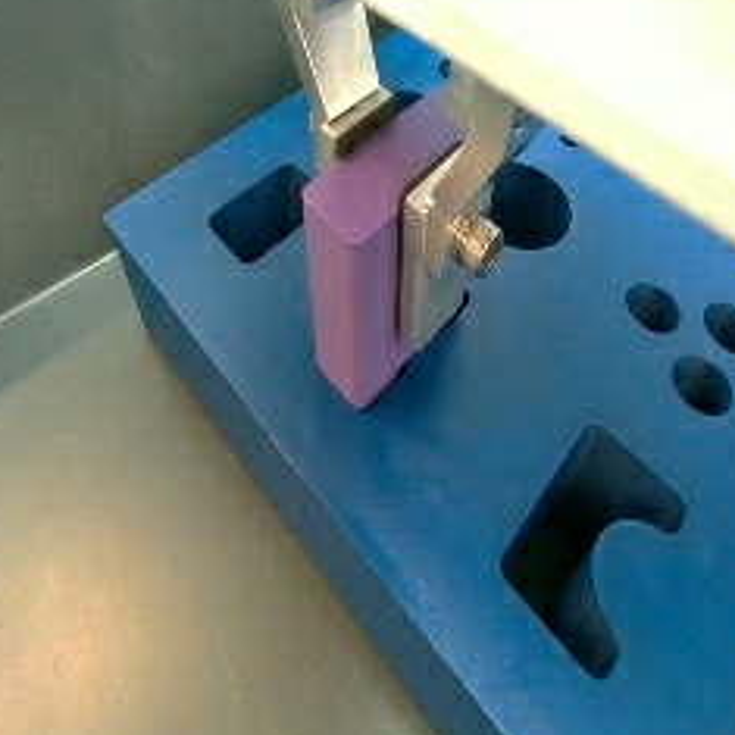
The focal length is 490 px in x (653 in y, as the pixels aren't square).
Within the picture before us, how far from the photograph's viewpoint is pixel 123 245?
18.2 centimetres

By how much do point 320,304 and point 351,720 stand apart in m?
0.10

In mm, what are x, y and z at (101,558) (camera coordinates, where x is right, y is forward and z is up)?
(-96, 175, -52)

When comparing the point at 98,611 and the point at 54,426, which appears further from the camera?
the point at 54,426

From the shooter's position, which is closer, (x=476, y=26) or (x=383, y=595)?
(x=476, y=26)

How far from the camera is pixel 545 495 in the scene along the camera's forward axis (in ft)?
0.47

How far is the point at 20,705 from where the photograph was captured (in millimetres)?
152

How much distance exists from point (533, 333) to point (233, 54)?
0.666 feet

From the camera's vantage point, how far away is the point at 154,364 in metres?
0.22

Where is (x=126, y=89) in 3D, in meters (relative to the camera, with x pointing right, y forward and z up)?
(-0.117, 0.238, 0.102)

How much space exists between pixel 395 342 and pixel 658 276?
0.10 meters

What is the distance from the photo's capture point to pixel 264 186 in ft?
0.67

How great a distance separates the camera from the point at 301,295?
0.17 metres

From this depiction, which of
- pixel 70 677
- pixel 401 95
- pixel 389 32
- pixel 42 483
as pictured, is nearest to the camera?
pixel 70 677

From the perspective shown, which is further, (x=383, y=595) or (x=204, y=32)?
(x=204, y=32)

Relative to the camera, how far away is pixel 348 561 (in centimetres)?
14.0

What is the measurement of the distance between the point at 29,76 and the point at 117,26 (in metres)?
0.04

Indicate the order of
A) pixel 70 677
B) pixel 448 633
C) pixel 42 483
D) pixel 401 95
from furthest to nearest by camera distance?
pixel 401 95
pixel 42 483
pixel 70 677
pixel 448 633

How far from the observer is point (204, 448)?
0.647ft

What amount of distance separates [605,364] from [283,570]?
12.2 cm

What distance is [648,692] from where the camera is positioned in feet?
0.37

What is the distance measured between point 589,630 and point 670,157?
101 mm

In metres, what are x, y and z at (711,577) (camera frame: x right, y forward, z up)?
(0.090, 0.125, -0.041)
